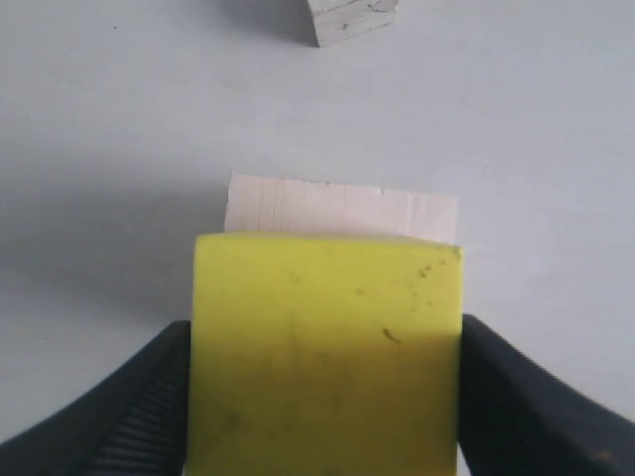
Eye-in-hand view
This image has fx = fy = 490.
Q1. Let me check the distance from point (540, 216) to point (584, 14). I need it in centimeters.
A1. Approx. 9.9cm.

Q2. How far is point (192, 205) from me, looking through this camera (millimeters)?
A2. Approx. 249mm.

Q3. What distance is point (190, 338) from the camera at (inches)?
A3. Approx. 4.2in.

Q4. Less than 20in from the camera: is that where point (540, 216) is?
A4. Yes.

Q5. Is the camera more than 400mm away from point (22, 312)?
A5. No.

